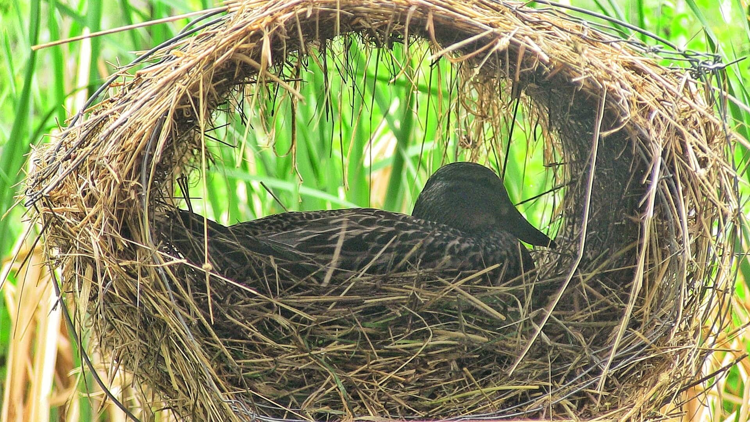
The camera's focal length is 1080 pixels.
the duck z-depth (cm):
101.7
